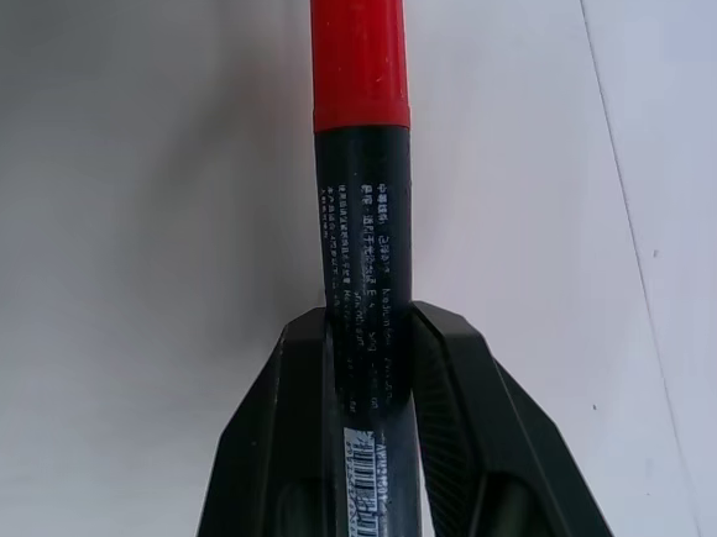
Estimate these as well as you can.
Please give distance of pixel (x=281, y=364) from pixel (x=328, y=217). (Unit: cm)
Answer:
~3cm
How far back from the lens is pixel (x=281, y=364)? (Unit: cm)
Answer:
The camera is 7cm from pixel (x=281, y=364).
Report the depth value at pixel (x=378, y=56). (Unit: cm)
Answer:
Estimated at 8cm.
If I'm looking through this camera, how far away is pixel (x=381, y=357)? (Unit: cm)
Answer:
Somewhere near 9cm.
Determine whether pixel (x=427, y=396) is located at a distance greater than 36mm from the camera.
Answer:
Yes
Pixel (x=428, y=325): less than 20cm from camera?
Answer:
Yes
